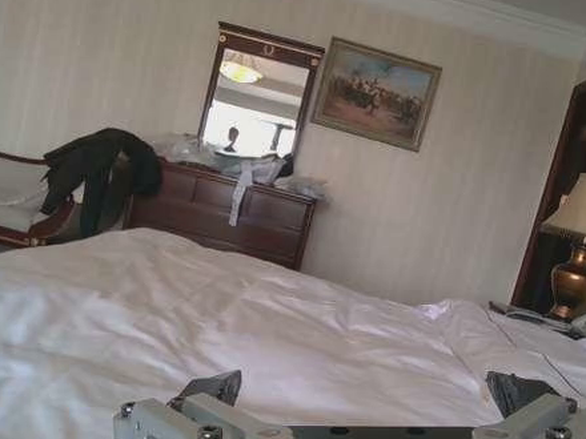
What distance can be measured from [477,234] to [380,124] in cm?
108.6

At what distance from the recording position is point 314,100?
3.82 meters

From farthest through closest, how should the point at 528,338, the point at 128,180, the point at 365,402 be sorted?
the point at 128,180, the point at 528,338, the point at 365,402

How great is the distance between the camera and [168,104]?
153.72 inches

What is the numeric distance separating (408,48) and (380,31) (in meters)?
0.23

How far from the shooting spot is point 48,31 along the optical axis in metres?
3.95

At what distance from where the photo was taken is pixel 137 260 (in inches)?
56.31

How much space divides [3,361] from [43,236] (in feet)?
9.19

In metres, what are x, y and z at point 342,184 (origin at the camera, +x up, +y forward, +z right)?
(0.254, 3.837, 0.370)

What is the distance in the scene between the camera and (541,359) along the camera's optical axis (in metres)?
1.07

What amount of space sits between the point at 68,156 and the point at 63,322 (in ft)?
8.56

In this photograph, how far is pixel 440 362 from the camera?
3.447 feet

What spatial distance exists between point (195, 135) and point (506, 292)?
2573 millimetres

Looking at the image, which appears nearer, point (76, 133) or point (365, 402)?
point (365, 402)

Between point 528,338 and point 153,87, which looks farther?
point 153,87

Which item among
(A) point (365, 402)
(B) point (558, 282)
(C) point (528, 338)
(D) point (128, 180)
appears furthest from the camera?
(D) point (128, 180)

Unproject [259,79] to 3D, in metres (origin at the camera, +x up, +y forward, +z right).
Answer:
(0.988, 3.806, -0.232)

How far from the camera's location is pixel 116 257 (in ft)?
4.54

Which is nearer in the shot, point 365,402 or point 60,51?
point 365,402

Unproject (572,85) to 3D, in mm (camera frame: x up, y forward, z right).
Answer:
(976, 3682, 2024)

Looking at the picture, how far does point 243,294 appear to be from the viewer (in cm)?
132.4

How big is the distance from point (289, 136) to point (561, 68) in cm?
202.5

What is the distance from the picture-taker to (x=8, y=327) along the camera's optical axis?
2.490 ft
